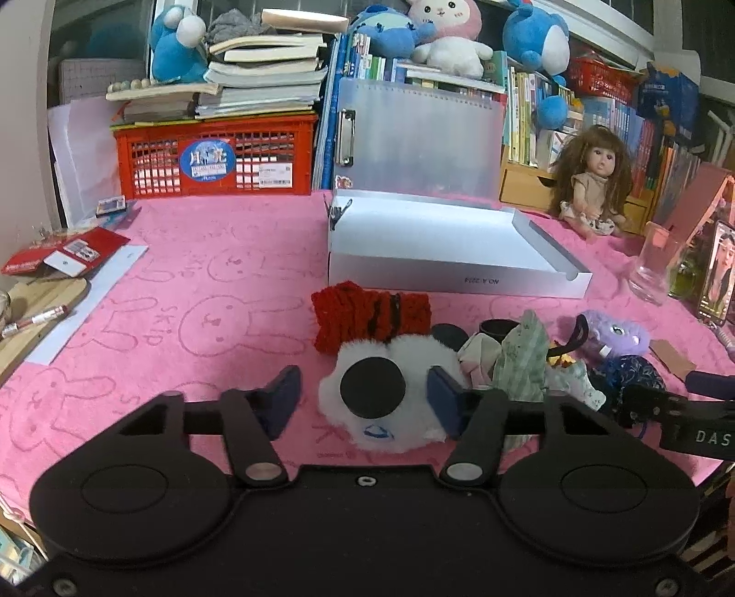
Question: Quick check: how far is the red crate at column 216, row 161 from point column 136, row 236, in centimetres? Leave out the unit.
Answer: 21.7

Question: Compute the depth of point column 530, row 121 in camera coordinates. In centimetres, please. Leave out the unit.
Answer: 63.8

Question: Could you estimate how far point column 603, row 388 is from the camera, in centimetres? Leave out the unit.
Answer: 19.1

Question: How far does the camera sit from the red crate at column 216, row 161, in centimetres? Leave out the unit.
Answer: 53.4

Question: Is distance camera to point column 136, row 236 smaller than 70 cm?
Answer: Yes.

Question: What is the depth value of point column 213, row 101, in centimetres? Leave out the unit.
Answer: 47.1

